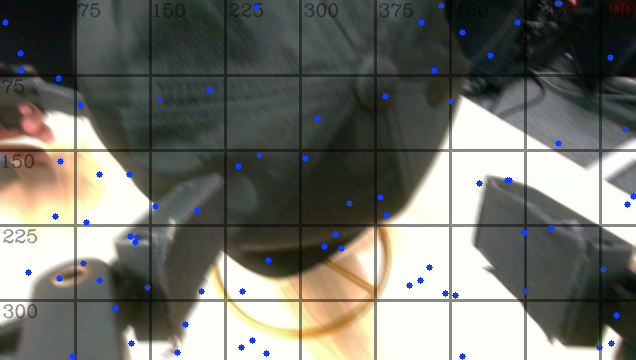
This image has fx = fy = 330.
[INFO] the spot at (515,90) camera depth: 1.582 m
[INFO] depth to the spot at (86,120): 0.415 m
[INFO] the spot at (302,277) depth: 0.274 m
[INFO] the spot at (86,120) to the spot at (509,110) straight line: 1.595 m
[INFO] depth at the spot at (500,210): 0.086 m
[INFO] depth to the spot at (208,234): 0.084 m
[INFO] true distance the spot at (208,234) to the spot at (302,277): 0.202 m
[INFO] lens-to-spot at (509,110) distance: 1.474 m
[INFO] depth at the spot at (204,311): 0.255 m
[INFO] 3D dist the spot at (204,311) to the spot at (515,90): 1.778 m
